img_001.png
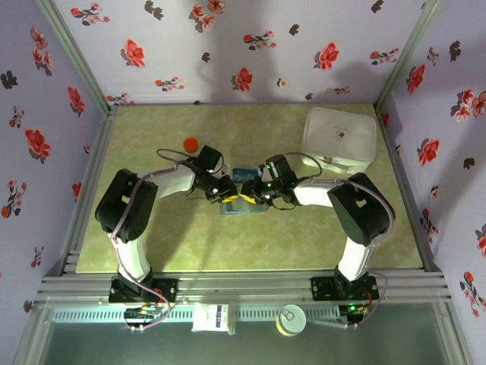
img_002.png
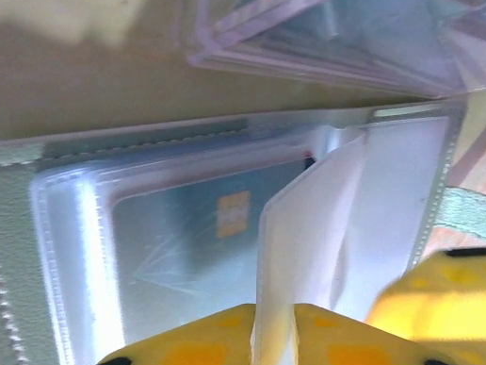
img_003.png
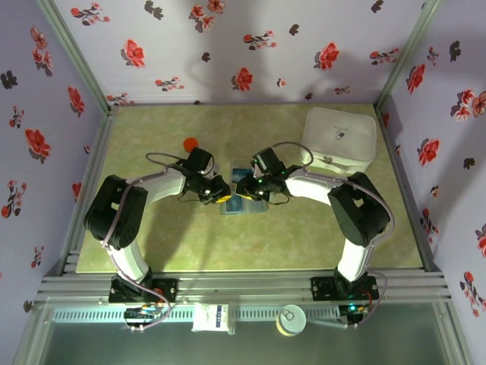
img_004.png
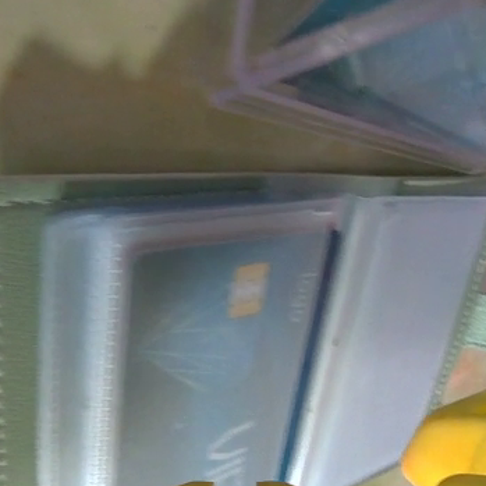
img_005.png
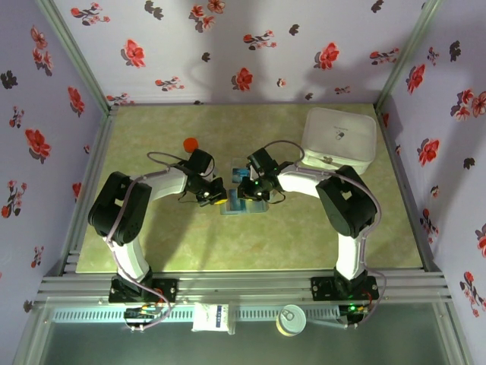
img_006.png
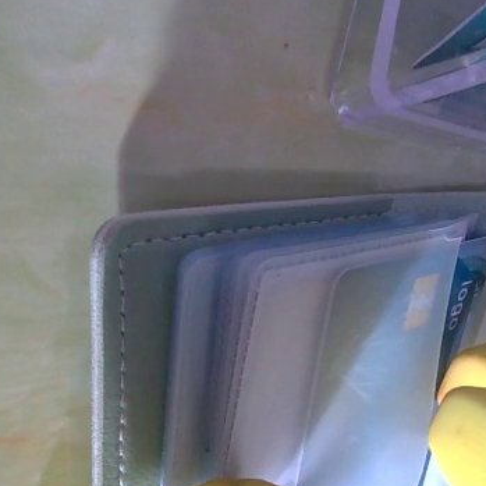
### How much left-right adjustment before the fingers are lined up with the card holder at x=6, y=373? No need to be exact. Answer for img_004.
left: 4 centimetres

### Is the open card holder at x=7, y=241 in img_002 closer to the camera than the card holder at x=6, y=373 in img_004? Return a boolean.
true

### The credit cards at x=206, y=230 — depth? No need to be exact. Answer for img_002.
8 centimetres

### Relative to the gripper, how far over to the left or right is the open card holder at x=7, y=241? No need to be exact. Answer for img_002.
left: 5 centimetres

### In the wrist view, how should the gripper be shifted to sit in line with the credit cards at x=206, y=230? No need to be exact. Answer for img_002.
left: 2 centimetres / up: 2 centimetres

